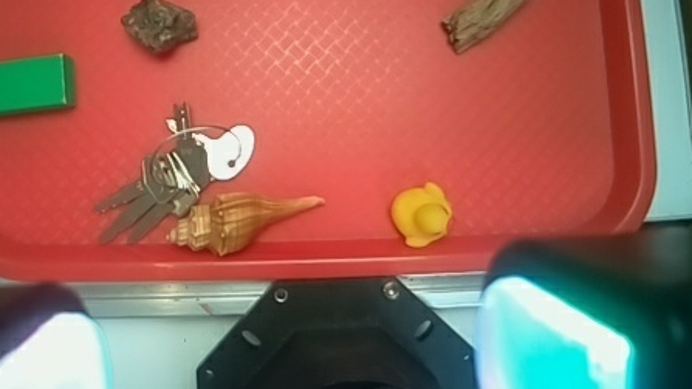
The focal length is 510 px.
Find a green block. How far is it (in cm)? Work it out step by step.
Position in the image: (33, 84)
Edge pixels: (16, 60), (22, 112)
Size in pixels = √((22 - 16)² + (112 - 60)²) = 52 px
Physical size ≈ 3.0 cm
Distance from the camera = focal length · physical size / size in pixels = 510 · 3.0 / 52 = 29.4 cm
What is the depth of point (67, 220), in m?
0.29
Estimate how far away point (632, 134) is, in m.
0.29
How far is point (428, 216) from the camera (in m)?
0.28
